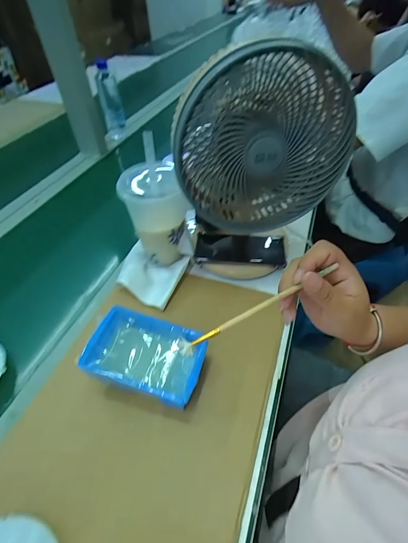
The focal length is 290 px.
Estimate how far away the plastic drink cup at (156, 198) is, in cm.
50.9
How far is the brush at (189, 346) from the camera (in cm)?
27.6
